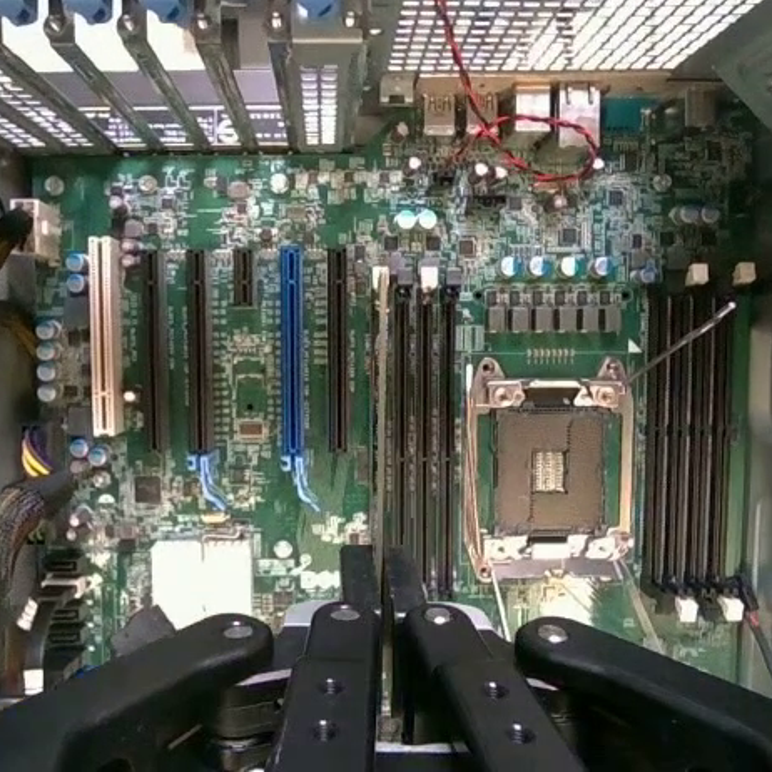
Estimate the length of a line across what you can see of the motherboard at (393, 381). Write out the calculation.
Physical span ≈ 31.7 cm
Opposite edges: (36, 373), (745, 389)
Span in pixels = √((745 − 36)² + (389 − 373)²) = 709 px
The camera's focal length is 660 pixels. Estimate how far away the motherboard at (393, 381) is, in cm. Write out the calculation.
Depth = focal length × physical span / span in pixels = 660 × 31.7 / 709 = 29.5 cm
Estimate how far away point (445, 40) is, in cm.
22.4
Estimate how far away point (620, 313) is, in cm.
28.7
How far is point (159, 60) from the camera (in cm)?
19.8
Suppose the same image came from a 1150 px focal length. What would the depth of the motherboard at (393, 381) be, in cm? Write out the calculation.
Depth = focal length × physical span / span in pixels = 1150 × 31.7 / 709 = 51.4 cm
